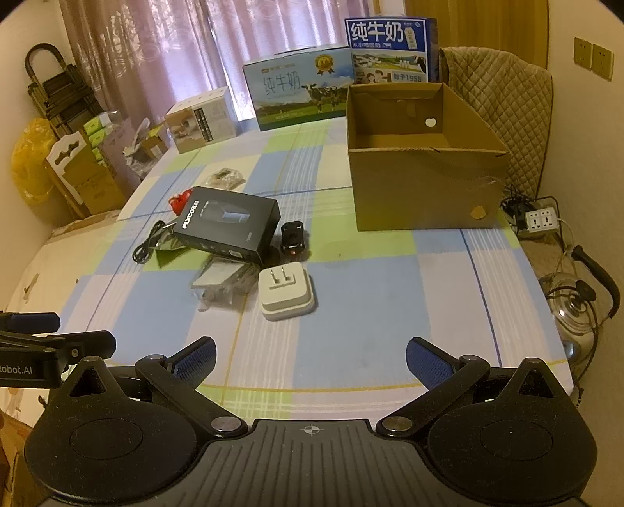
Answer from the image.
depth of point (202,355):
11.0 centimetres.
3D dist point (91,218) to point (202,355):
158.4 centimetres.
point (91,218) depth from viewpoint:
120.0 centimetres.
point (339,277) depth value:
36.7 centimetres.
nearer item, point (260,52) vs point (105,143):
Point (105,143).
